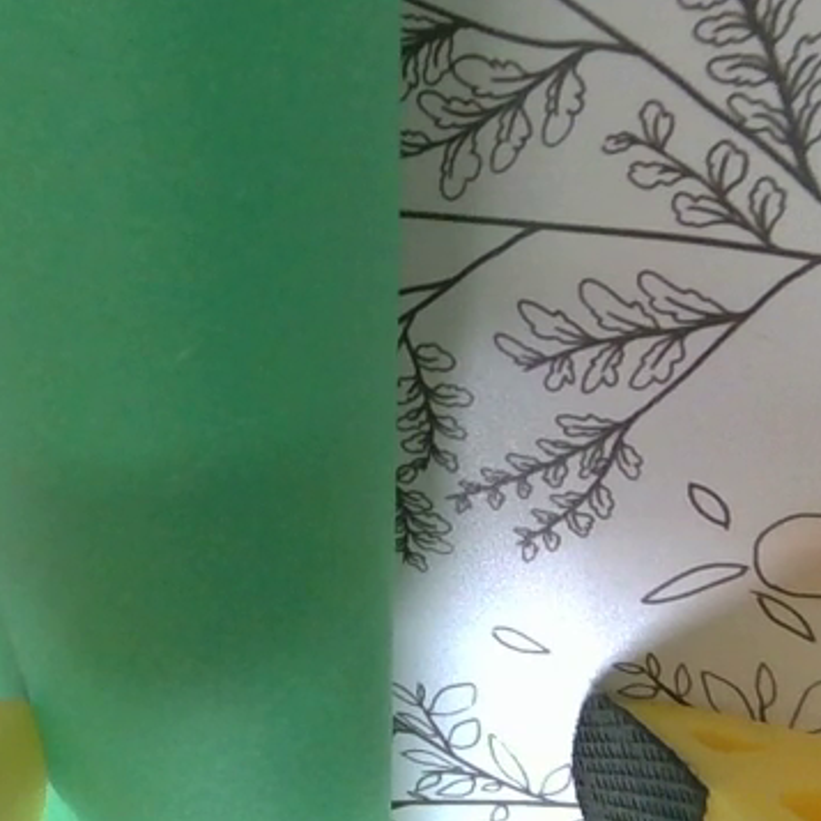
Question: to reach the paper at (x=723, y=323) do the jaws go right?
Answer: yes

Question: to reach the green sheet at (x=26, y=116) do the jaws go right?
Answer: no

